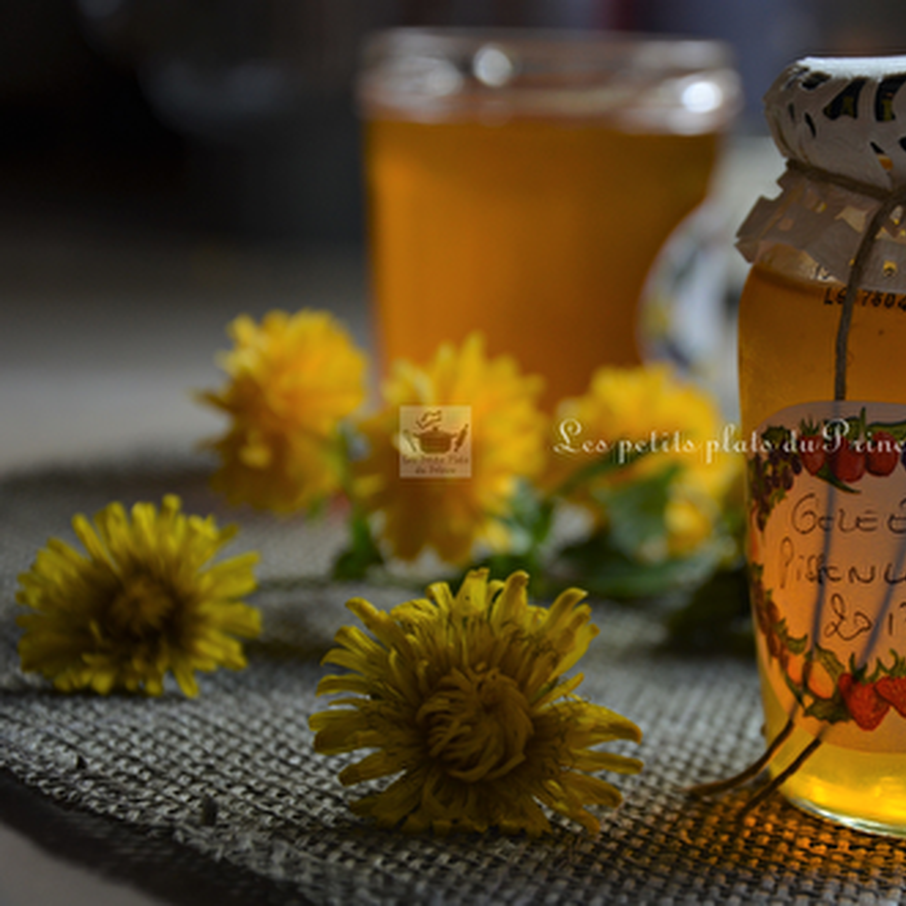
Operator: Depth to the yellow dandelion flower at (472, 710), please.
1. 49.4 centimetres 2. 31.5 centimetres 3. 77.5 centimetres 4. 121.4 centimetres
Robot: 2. 31.5 centimetres
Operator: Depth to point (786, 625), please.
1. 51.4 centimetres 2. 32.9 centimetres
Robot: 2. 32.9 centimetres
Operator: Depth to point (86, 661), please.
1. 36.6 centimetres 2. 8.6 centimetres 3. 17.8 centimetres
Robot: 1. 36.6 centimetres
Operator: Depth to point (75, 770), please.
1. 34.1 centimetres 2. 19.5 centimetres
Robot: 1. 34.1 centimetres
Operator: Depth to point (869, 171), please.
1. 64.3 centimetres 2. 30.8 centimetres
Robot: 2. 30.8 centimetres
